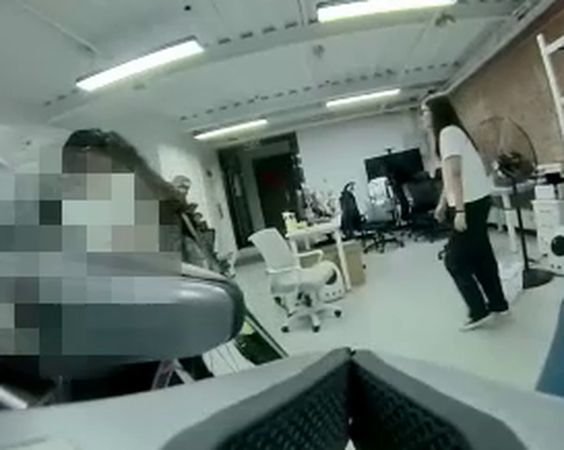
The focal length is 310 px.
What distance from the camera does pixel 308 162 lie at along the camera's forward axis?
16.005 feet

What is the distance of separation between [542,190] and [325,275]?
221.8cm

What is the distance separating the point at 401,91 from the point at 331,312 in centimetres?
367.0

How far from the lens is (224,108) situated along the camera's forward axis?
15.885ft

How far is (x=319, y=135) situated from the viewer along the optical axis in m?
4.829

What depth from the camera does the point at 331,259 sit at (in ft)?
11.164

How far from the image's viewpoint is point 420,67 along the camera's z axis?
4.272 meters

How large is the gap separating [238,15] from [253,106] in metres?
2.275

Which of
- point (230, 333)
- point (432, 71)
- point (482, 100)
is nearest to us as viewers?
point (230, 333)

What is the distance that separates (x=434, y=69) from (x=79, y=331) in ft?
18.268

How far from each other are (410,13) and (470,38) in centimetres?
152.4

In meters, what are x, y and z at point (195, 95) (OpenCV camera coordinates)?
(-1.271, -1.785, 4.245)

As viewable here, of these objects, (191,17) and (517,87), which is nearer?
(191,17)

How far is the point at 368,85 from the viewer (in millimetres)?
4510

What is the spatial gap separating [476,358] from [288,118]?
4275mm

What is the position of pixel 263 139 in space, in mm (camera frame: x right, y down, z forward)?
(-321, -1361, 4934)

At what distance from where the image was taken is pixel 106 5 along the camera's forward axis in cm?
200.7

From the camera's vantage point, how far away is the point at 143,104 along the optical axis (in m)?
4.121

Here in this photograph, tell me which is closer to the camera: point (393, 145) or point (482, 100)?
point (482, 100)

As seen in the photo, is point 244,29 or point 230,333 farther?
point 244,29

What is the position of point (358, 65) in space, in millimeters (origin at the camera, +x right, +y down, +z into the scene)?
(1023, -2287, 4009)

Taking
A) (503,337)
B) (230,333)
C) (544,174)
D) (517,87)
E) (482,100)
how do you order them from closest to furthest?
(230,333) < (503,337) < (544,174) < (517,87) < (482,100)

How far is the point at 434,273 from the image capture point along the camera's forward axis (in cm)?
307.2
